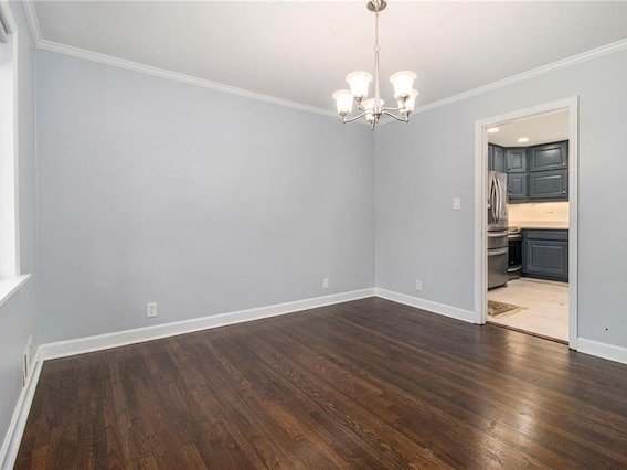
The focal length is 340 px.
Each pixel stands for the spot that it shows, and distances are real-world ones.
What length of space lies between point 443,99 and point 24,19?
142 inches

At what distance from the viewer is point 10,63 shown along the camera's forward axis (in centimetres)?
195

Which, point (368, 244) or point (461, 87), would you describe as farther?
point (368, 244)

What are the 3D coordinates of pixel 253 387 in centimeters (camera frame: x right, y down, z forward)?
(-40, 102, 230)

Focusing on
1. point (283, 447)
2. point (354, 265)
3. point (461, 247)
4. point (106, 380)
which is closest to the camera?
point (283, 447)

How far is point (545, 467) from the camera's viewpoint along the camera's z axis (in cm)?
149

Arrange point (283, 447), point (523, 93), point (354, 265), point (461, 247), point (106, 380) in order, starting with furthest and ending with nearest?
1. point (354, 265)
2. point (461, 247)
3. point (523, 93)
4. point (106, 380)
5. point (283, 447)

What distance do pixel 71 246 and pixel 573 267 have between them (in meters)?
4.15

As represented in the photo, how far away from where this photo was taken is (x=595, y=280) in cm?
270

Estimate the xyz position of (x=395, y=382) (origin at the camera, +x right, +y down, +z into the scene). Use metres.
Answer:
(0.57, 1.01, 2.32)

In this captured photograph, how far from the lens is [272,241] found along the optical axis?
12.7 ft

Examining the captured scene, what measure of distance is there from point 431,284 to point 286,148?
7.65ft

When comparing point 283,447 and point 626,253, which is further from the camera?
point 626,253

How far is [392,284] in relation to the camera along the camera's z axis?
4.53m

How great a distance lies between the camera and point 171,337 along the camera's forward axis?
3232 mm

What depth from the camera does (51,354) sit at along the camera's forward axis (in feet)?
9.11

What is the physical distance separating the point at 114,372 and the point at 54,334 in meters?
0.68

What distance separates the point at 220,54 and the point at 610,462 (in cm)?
352

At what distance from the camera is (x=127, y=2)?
2.16 meters

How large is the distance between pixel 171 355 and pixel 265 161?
83.6 inches

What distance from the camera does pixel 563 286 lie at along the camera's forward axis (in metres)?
5.31

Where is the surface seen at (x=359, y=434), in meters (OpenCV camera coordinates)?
(0.24, 1.04, 1.77)

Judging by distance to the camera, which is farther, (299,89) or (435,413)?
(299,89)
